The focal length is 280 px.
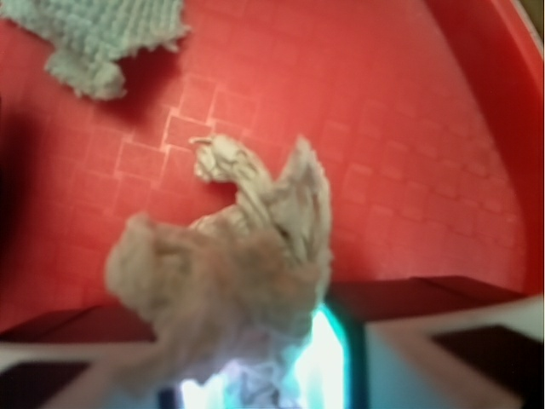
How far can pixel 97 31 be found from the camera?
44 millimetres

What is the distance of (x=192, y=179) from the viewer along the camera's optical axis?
62 mm

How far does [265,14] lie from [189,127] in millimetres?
31

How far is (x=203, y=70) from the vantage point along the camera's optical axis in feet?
0.199

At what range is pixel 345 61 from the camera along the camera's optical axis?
0.065 meters

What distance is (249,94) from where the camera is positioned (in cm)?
6.2

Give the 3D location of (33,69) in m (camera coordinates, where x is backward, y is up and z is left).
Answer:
(-0.055, 0.030, 0.049)

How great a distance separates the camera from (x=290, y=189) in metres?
0.063

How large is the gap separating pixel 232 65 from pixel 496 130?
0.232 ft

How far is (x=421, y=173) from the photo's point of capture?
0.069m

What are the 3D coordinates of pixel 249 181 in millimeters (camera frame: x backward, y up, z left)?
(-62, 6, 2)

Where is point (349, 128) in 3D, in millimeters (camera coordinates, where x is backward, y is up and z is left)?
(-66, 19, -22)

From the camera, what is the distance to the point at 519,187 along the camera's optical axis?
71mm

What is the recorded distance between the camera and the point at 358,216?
0.221 ft

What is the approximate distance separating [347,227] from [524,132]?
5.3 centimetres

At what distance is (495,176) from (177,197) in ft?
0.276

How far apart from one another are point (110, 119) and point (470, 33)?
0.088 meters

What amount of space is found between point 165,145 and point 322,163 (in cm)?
3.5
